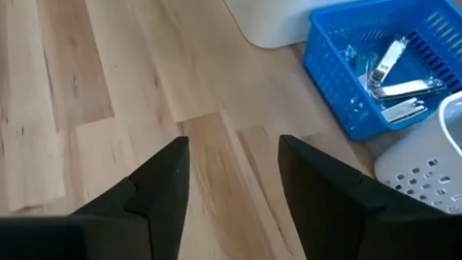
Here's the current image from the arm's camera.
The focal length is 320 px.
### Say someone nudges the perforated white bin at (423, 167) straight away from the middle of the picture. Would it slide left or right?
right

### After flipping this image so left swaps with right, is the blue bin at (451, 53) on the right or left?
left

